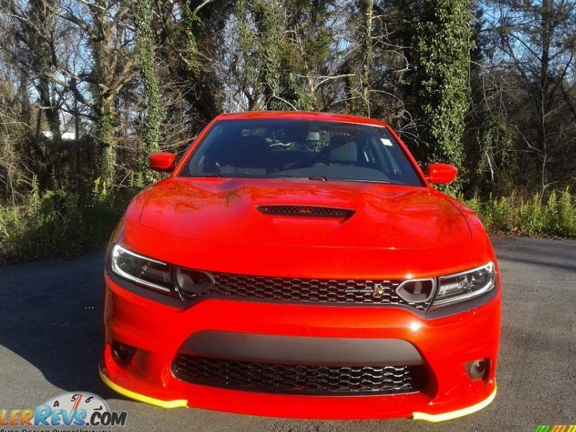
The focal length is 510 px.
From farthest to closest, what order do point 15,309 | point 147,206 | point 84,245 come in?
point 84,245, point 15,309, point 147,206

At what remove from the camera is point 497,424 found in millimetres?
2704

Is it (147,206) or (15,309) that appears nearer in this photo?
(147,206)

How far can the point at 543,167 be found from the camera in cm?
2168

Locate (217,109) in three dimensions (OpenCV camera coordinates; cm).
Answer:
(-307, -464, 2230)

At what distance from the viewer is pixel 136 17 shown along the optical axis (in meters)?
17.4

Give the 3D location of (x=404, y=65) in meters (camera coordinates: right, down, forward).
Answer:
(4.02, -5.21, 17.83)

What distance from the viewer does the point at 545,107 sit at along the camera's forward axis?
23.2 meters

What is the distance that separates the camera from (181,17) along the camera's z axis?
70.5 ft

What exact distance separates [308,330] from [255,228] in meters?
0.52

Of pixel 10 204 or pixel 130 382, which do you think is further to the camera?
pixel 10 204

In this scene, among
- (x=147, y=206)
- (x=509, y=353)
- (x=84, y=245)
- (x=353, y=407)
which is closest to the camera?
(x=353, y=407)

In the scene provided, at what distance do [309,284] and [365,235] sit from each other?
364 mm

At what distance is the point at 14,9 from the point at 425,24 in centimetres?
1550

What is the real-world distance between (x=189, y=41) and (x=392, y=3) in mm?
8287

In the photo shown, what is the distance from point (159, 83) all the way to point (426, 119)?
10048mm

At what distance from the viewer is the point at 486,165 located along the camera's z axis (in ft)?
65.4

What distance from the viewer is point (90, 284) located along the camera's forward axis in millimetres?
5124

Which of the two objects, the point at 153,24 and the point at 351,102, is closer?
the point at 351,102

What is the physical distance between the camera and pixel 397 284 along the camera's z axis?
2121 mm

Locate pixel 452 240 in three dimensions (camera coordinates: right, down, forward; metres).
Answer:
(0.75, 0.11, 2.37)

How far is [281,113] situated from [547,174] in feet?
70.1

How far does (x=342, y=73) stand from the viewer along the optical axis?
2025 cm
